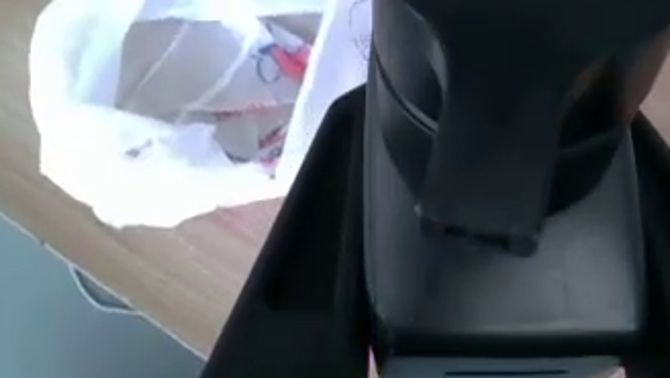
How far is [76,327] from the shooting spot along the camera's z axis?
136.0 centimetres

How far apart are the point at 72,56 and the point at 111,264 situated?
0.601 ft

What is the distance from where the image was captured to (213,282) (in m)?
0.558

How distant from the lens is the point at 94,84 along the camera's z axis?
602 mm

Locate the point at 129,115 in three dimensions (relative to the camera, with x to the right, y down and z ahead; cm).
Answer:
(-16.7, -6.2, 57.5)

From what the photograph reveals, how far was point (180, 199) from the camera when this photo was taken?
0.516 m

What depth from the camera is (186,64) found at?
0.633 meters

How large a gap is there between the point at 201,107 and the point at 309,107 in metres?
0.156

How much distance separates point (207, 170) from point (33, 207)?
182 millimetres

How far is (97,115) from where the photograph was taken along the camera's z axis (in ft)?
1.844

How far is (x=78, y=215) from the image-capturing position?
0.598 metres

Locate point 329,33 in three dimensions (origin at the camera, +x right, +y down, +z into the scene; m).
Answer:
(-0.003, -0.121, 0.518)

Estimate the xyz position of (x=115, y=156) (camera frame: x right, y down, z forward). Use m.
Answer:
(-0.164, -0.026, 0.533)

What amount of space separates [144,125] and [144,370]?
2.821 ft

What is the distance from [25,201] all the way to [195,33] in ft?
0.677

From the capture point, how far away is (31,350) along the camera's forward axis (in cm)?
135.6

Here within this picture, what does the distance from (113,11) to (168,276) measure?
23.8 cm

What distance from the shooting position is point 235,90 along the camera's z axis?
24.10 inches
